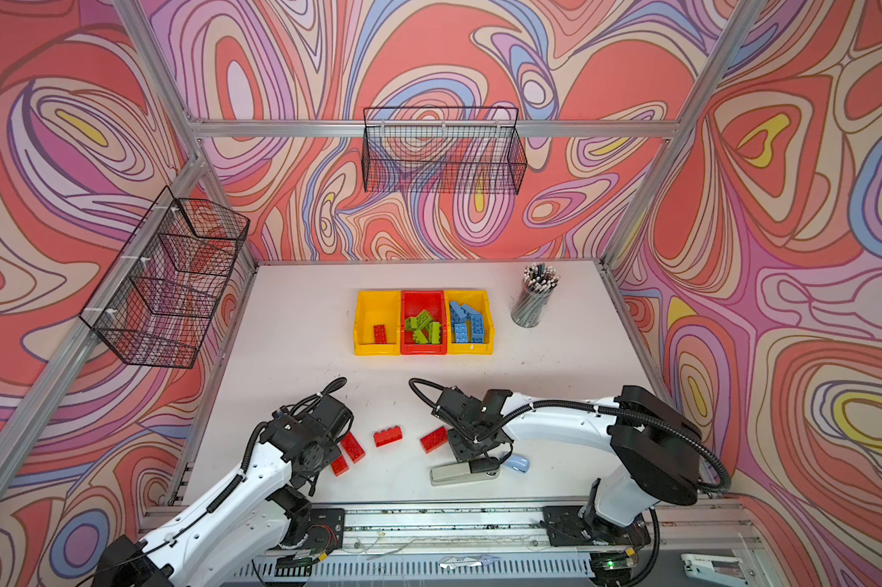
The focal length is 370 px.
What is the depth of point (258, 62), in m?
0.839
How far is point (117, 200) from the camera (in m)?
0.715
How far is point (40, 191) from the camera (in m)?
0.566
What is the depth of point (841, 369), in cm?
58.0
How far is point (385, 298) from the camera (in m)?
1.067
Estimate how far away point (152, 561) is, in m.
0.408
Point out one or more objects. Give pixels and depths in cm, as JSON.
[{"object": "mesh cup of pencils", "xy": [540, 279], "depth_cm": 95.3}]
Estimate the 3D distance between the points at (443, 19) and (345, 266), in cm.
74.9
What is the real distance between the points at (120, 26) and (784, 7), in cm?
127.2
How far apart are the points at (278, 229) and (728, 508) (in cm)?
134.0
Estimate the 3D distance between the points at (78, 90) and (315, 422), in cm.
68.6
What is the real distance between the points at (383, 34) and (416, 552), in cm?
107.1
